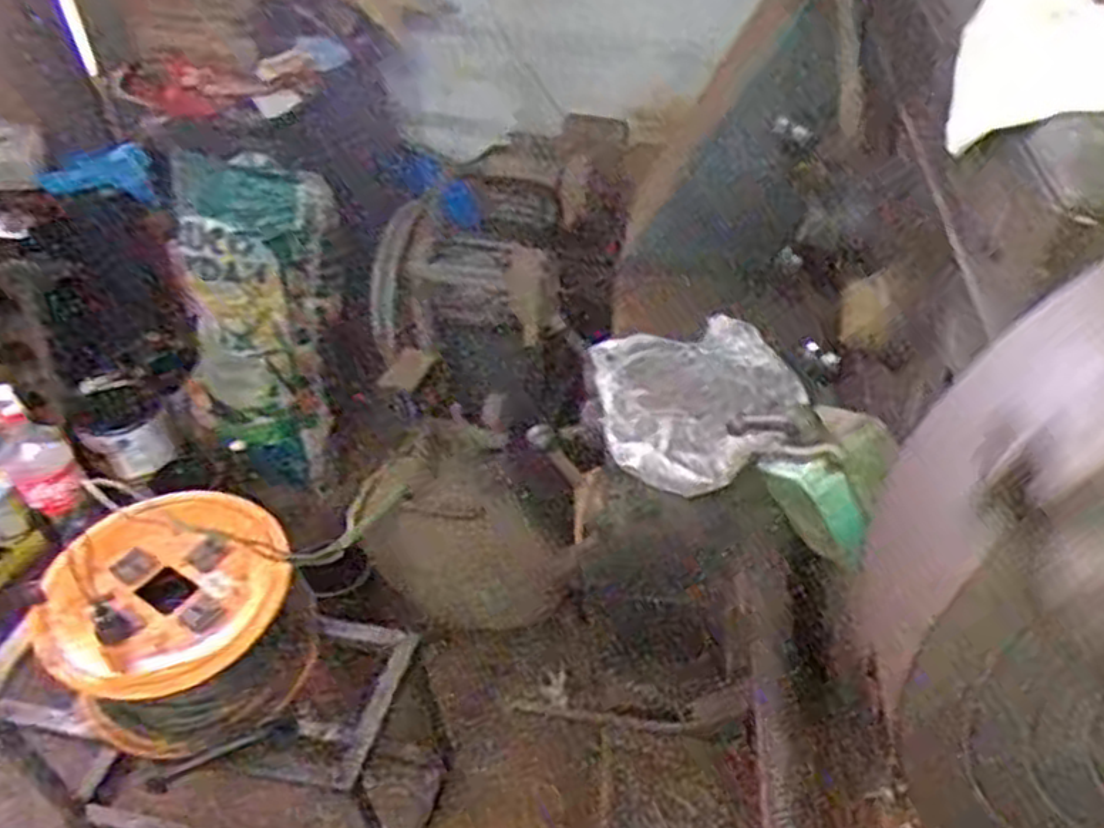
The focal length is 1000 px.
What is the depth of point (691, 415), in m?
1.023
